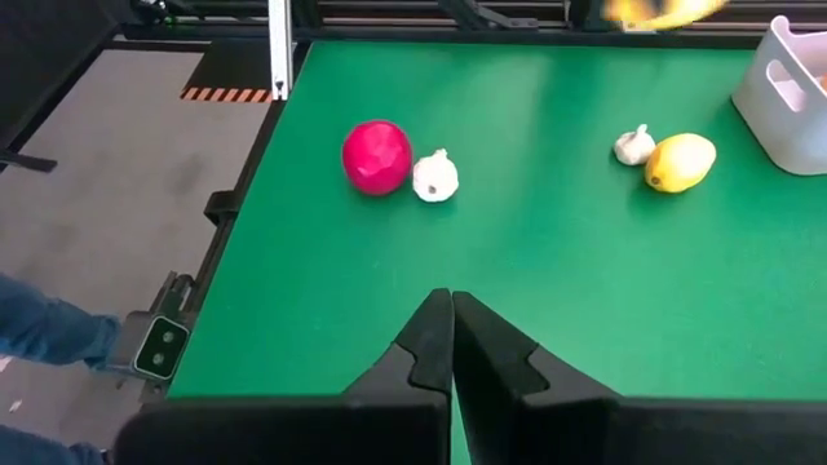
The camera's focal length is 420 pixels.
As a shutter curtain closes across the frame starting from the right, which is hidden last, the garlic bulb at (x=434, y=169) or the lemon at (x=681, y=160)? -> the garlic bulb
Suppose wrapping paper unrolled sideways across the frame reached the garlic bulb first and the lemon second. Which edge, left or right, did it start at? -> left
